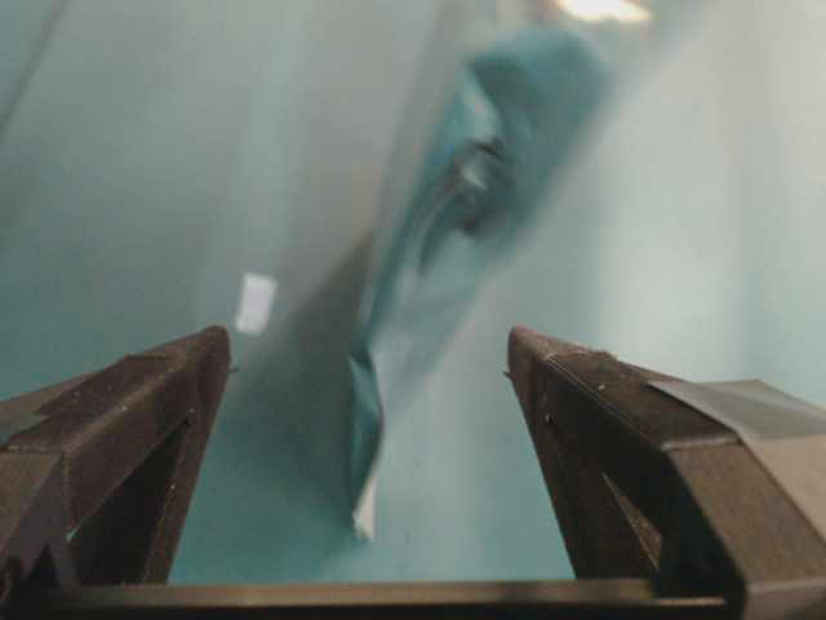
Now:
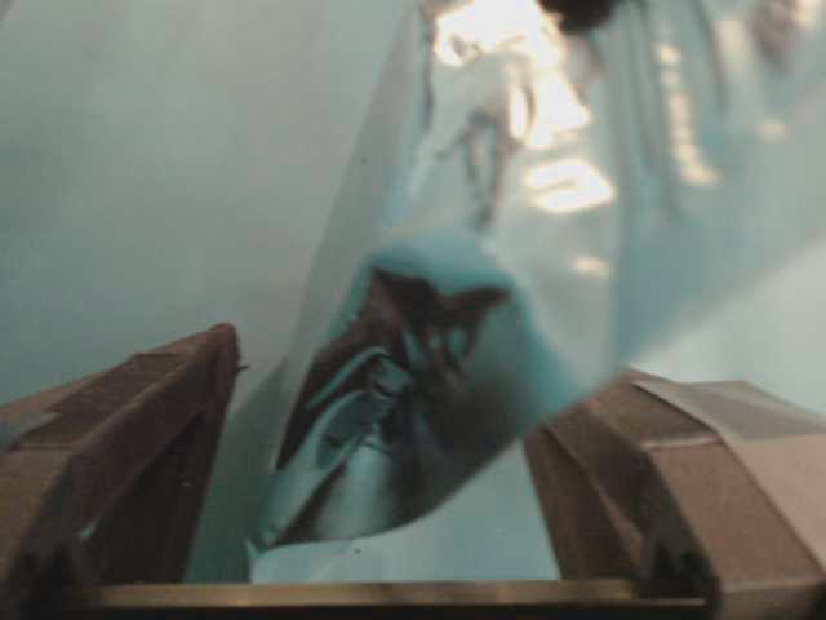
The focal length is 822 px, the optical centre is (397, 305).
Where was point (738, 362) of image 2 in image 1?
[747, 271]
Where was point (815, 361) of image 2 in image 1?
[814, 270]
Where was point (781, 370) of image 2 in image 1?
[784, 278]
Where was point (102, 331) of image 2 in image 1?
[210, 234]
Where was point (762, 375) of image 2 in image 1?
[767, 282]
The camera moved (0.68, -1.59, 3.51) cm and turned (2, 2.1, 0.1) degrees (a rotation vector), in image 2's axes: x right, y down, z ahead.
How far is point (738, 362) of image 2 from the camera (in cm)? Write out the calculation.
In image 1: (747, 271)
Lens distortion: small
Corrected for the turn = (747, 271) rotated by (-2, -2.1, -0.1) degrees = (712, 299)
Parallax in y = 299 - 362 = -63 px
Pixels from centre = 299 - 305 = -6 px
Depth = (focal length · move down - pixels from centre · move ahead) / parallax = (822 · (-1.59) - (-6) · 3.51) / (-63) = (-1306.98 - (-21.06)) / (-63) = -1285.92 / (-63) = 20.4 cm
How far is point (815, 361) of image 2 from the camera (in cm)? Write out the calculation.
In image 1: (814, 270)
Lens distortion: small
Corrected for the turn = (814, 270) rotated by (-2, -2.1, -0.1) degrees = (776, 298)
Parallax in y = 298 - 361 = -63 px
Pixels from centre = 298 - 305 = -7 px
Depth = (focal length · move down - pixels from centre · move ahead) / parallax = (822 · (-1.59) - (-7) · 3.51) / (-63) = (-1306.98 - (-24.57)) / (-63) = -1282.41 / (-63) = 20.4 cm
